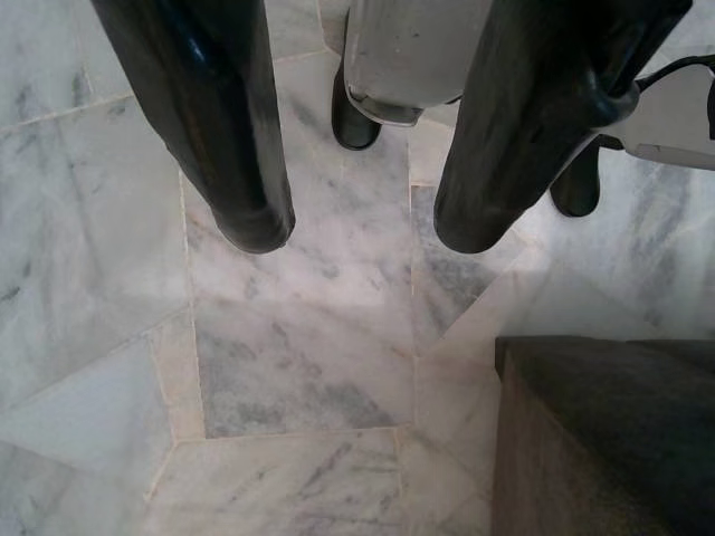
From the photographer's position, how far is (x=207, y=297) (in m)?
0.630

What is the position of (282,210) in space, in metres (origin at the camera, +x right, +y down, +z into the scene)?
(-0.016, -0.011, 0.088)

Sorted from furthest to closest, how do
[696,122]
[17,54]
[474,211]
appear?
1. [17,54]
2. [696,122]
3. [474,211]

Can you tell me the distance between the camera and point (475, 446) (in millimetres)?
685

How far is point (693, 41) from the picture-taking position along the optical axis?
2.060 feet

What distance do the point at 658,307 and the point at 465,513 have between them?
44.3cm

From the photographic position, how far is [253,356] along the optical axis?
25.34 inches

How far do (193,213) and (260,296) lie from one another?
14.9 cm

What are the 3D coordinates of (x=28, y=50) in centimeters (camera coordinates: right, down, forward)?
(-43.9, -28.6, 57.7)

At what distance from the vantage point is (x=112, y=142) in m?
0.599

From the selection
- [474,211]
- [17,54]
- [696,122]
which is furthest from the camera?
[17,54]

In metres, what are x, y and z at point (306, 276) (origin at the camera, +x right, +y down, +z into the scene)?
(-0.078, 0.014, 0.635)

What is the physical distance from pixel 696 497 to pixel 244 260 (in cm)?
53.7

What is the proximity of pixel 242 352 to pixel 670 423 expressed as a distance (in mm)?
512

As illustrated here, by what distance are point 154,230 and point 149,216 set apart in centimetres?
2.1

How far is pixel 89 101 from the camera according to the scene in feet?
1.936

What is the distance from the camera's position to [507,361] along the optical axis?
0.538 metres

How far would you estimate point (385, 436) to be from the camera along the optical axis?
2.207ft

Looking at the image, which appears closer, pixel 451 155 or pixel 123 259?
pixel 451 155

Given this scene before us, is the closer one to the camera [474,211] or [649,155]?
[474,211]

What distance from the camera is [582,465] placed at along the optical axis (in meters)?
0.310

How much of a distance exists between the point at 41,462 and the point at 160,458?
17.1 cm

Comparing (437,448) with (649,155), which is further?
(437,448)
